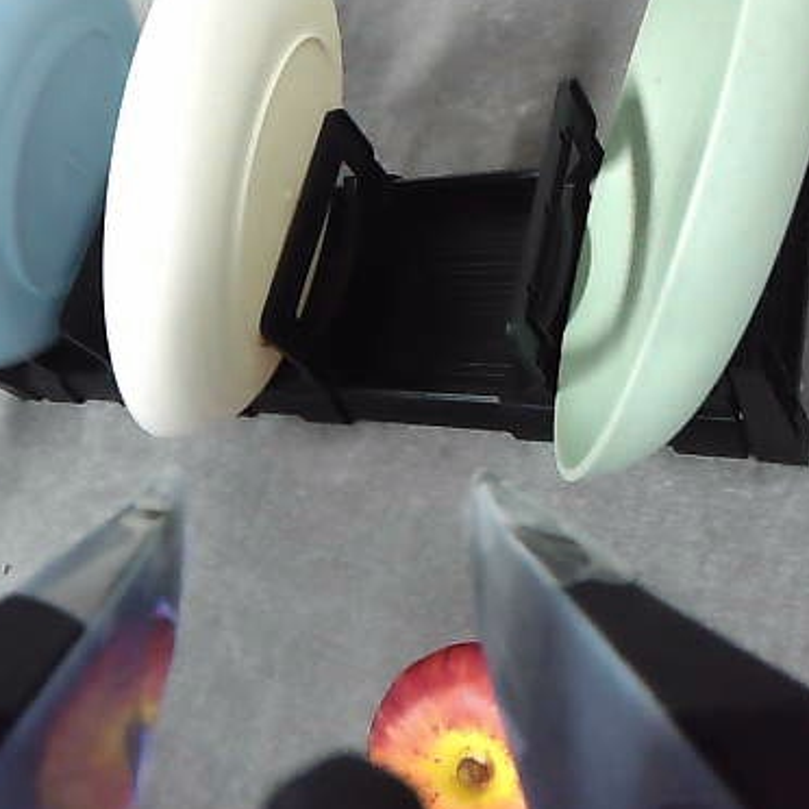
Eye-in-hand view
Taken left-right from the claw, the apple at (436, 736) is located 30 millimetres to the right.
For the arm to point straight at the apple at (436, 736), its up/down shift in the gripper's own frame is 136 millimetres down.
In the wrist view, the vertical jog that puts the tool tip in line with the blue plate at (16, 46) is 33 millimetres up.
